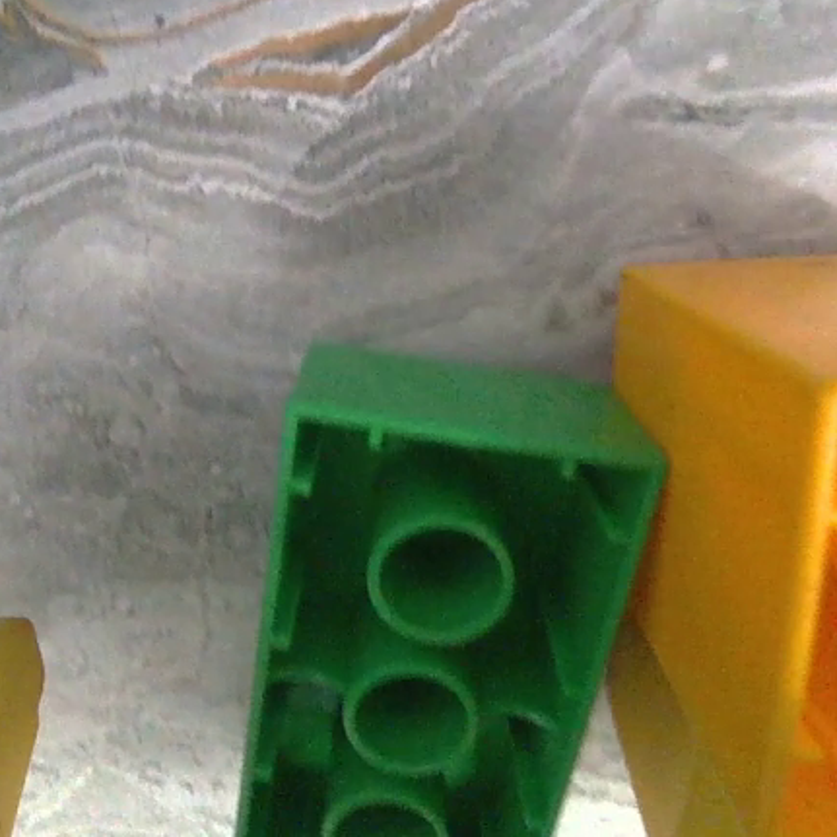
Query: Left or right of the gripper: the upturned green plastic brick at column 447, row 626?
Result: right
